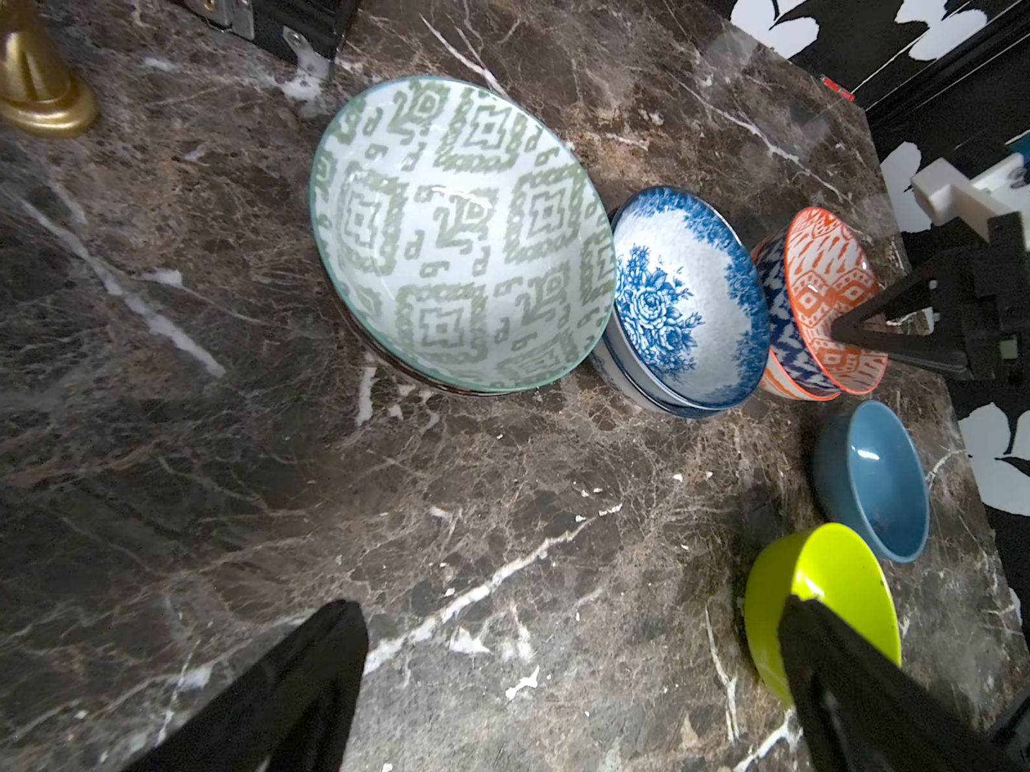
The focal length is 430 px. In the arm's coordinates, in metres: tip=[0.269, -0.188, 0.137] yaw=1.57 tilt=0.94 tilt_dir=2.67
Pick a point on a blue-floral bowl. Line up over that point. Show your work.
Blue-floral bowl: at (688, 303)
Spot straight below the gripper: (428, 577)
Error right in the image ≈ 0.139 m
Error up in the image ≈ 0.148 m
Image right, in the arm's axes = (cos(yaw), sin(yaw)) = (cos(1.57), sin(1.57)) = (0.001, 1.000)
Image up, in the arm's axes = (-sin(yaw), cos(yaw)) = (-1.000, 0.001)
Move = error right × image right + error up × image up = 0.139 × (0.001, 1.000) + 0.148 × (-1.000, 0.001) = (-0.148, 0.139) m
New position = tip + move = (0.269, -0.188) + (-0.148, 0.139) = (0.121, -0.049) m
Length of the move = √((-0.148)² + 0.139²) = 0.203 m
Already lined up (within 0.02 m)? 0.203 ≥ 0.02, so no
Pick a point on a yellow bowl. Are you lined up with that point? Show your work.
Yellow bowl: at (821, 564)
Spot straight below the gripper: (428, 577)
Error right in the image ≈ 0.256 m
Error up in the image ≈ -0.001 m
Image right, in the arm's axes = (cos(yaw), sin(yaw)) = (cos(1.57), sin(1.57)) = (0.001, 1.000)
Image up, in the arm's axes = (-sin(yaw), cos(yaw)) = (-1.000, 0.001)
Move = error right × image right + error up × image up = 0.256 × (0.001, 1.000) + (-0.001) × (-1.000, 0.001) = (0.001, 0.256) m
New position = tip + move = (0.269, -0.188) + (0.001, 0.256) = (0.270, 0.068) m
Length of the move = √(0.001² + 0.256²) = 0.256 m
Lined up (within 0.02 m)? 0.256 ≥ 0.02, so no
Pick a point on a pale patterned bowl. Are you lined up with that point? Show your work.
Pale patterned bowl: at (461, 223)
Spot straight below the gripper: (428, 577)
Error right in the image ≈ -0.010 m (measured in the arm's xy plane; from this camera angle, the point appears right of the landing spot)
Error up in the image ≈ 0.148 m
Image right, in the arm's axes = (cos(yaw), sin(yaw)) = (cos(1.57), sin(1.57)) = (0.001, 1.000)
Image up, in the arm's axes = (-sin(yaw), cos(yaw)) = (-1.000, 0.001)
Move = error right × image right + error up × image up = -0.010 × (0.001, 1.000) + 0.148 × (-1.000, 0.001) = (-0.148, -0.010) m
New position = tip + move = (0.269, -0.188) + (-0.148, -0.010) = (0.121, -0.198) m
Length of the move = √((-0.148)² + (-0.010)²) = 0.148 m
Lined up (within 0.02 m)? 0.148 ≥ 0.02, so no
